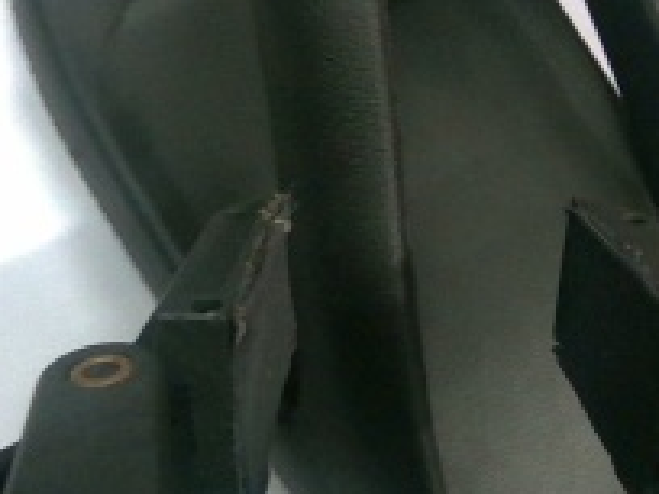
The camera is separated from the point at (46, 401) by 68mm.
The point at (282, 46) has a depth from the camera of 111mm.
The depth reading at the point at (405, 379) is 109mm.
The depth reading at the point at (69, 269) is 161mm.
